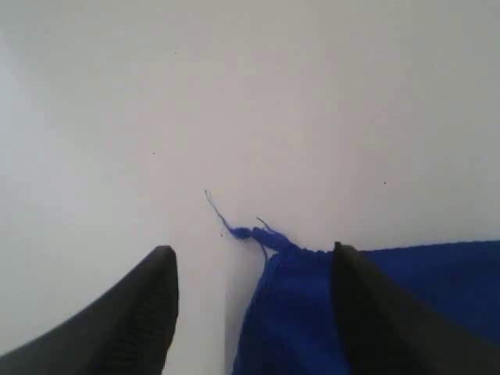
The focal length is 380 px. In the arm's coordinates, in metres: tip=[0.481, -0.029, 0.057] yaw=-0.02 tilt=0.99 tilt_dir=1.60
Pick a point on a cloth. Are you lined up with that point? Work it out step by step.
Cloth: at (448, 280)
Spot straight below the gripper: (261, 321)
Gap right in the picture ≈ 0.081 m
Gap up in the picture ≈ 0.016 m
Picture right, in the arm's axes = (cos(yaw), sin(yaw)) = (cos(-0.02), sin(-0.02)) = (1.000, -0.020)
Picture up, in the arm's axes = (-sin(yaw), cos(yaw)) = (0.020, 1.000)
Move = gap right × picture right + gap up × picture up = 0.081 × (1.000, -0.020) + 0.016 × (0.020, 1.000) = (0.081, 0.014) m
Target = tip + move = (0.481, -0.029) + (0.081, 0.014) = (0.562, -0.015) m
Length of the move = √(0.081² + 0.014²) = 0.082 m
Lined up (within 0.02 m)? 0.082 ≥ 0.02, so no
